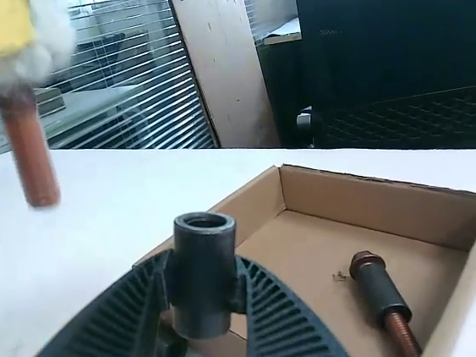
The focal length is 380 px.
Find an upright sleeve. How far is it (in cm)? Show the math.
Pixel: (204, 241)
Edges: (202, 212), (202, 339)
Span in pixels = 339 − 212 = 127 px
Physical span ≈ 3.9 cm
Depth = focal length × physical span ÷ span in pixels = 380 × 3.9 ÷ 127 = 11.7 cm
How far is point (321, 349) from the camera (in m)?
0.088
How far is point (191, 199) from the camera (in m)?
0.384
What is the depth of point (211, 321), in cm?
11.6
